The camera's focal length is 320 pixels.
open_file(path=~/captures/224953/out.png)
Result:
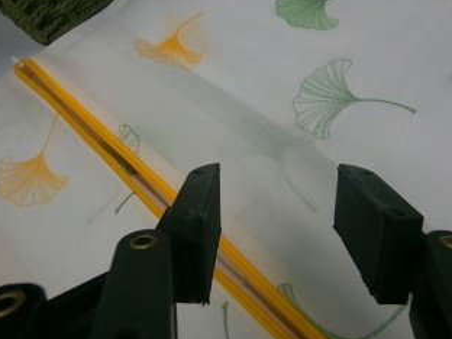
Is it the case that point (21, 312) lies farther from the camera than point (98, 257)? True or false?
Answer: False.
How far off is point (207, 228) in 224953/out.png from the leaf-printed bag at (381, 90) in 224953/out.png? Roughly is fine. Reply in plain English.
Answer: The segment joining the leaf-printed bag at (381, 90) in 224953/out.png and point (207, 228) in 224953/out.png has a length of 14 cm.
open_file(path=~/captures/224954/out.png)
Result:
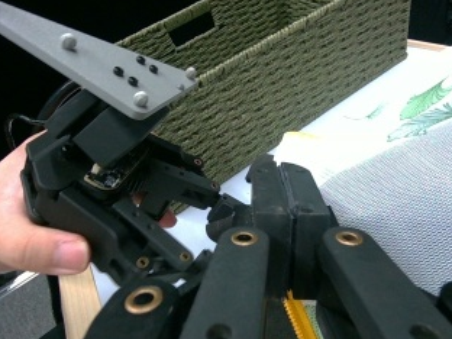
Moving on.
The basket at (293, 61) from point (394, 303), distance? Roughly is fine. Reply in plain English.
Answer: Between the basket at (293, 61) and point (394, 303), the distance is 31 cm.
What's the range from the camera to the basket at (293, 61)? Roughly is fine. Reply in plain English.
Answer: The estimated depth of the basket at (293, 61) from the camera is 32 cm.
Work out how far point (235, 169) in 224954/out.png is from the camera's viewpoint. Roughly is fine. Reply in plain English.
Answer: The z-distance from the camera to point (235, 169) in 224954/out.png is 35 cm.
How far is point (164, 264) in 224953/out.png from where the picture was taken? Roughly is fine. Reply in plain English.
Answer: The distance from the camera to point (164, 264) in 224953/out.png comes out to 6 cm.
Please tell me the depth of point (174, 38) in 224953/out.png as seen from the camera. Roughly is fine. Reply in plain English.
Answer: Measured from the camera, point (174, 38) in 224953/out.png is 22 cm away.
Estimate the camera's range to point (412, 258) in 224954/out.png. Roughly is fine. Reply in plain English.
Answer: From where the picture was taken, point (412, 258) in 224954/out.png is about 11 cm away.
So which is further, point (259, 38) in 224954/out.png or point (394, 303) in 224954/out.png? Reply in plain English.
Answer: Of point (259, 38) in 224954/out.png and point (394, 303) in 224954/out.png, the more distant from the viewpoint is point (259, 38) in 224954/out.png.
